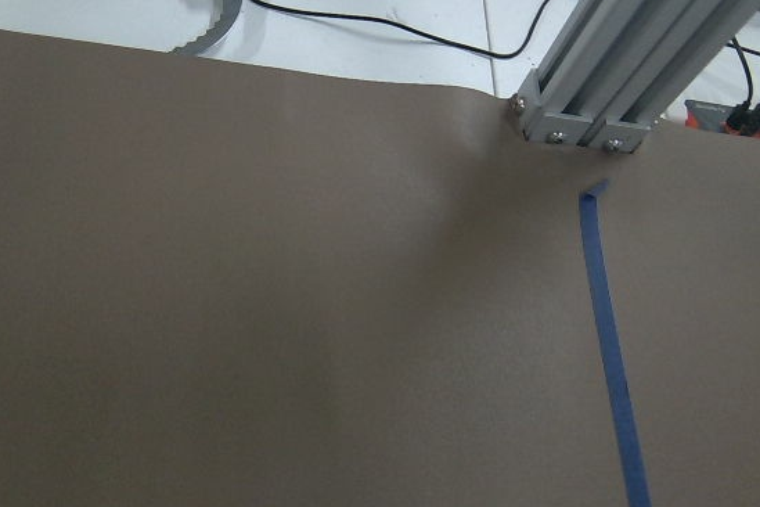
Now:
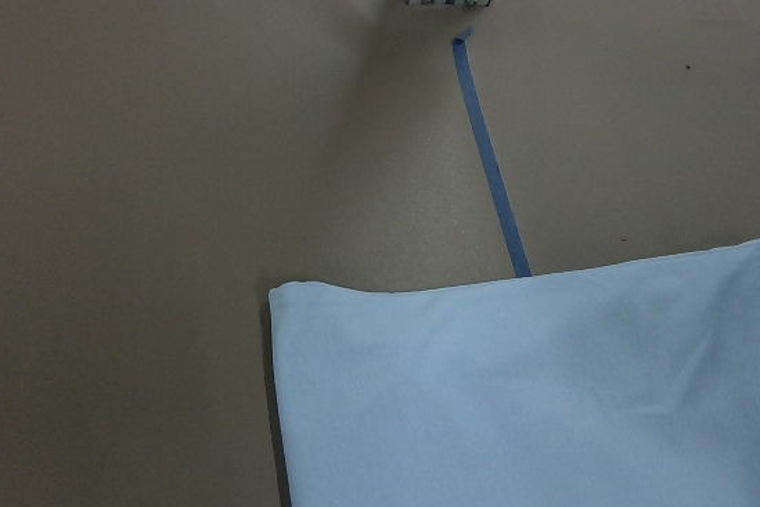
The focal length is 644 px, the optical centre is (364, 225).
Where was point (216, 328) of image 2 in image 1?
out of view
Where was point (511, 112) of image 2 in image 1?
[651, 307]
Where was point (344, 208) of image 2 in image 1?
[404, 430]
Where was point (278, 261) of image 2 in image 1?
[300, 505]
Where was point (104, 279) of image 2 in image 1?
[50, 504]
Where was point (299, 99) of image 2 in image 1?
[368, 256]
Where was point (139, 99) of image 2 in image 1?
[159, 233]
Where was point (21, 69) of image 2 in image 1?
[19, 176]
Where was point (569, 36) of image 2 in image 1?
[735, 205]
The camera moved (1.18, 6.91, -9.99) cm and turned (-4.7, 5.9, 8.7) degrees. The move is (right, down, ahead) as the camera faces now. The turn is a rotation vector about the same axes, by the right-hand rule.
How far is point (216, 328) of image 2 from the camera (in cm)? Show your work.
Same point in image 1: out of view, so can't triangulate
Depth by eye ≈ 31.9 cm
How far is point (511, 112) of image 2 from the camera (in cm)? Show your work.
Same point in image 1: (651, 307)
Lens distortion: small
Without the rotation = (651, 307) rotated by (4.7, -5.9, -8.7) degrees = (579, 214)
Disparity in y = 214 - 112 = 102 px
Pixels from centre = 214 - 225 = -11 px
Depth = (focal length * move down - pixels from centre * move ahead) / disparity = (644 * 6.91 - (-11) * (-9.99)) / 102 = (4450.04 - 109.89) / 102 = 4340.15 / 102 = 42.6 cm
